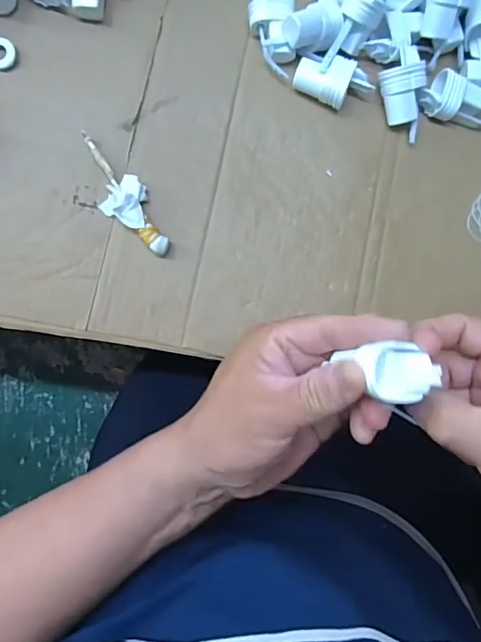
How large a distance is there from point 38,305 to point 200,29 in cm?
25.5

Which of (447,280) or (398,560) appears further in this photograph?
(447,280)

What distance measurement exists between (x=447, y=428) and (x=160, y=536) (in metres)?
0.185

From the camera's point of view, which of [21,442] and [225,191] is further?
[21,442]

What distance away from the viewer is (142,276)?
1.173 feet

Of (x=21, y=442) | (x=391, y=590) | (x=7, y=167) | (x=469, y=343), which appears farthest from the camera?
(x=21, y=442)

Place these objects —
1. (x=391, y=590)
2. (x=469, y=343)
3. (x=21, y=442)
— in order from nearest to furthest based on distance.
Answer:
(x=469, y=343) → (x=391, y=590) → (x=21, y=442)

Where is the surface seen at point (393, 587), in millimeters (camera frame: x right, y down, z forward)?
(104, 178, 314)

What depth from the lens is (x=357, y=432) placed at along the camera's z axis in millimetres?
250

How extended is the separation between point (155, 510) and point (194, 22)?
364 millimetres

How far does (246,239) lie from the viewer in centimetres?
36.4

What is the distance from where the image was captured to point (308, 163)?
36.9 centimetres

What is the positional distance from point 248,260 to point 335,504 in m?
0.209

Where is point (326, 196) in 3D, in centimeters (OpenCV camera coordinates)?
(7.2, -10.4, 36.9)

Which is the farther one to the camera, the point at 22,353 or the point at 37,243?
the point at 22,353

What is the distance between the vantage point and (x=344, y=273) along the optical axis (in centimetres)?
36.9

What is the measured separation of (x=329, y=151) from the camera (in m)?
0.369

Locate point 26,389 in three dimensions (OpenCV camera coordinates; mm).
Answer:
(-462, 146, 1046)

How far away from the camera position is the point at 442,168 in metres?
0.378

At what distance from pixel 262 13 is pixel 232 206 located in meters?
0.152

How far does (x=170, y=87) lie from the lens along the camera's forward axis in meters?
0.360

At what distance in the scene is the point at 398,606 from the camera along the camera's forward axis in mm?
299

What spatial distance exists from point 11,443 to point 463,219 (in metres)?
1.017
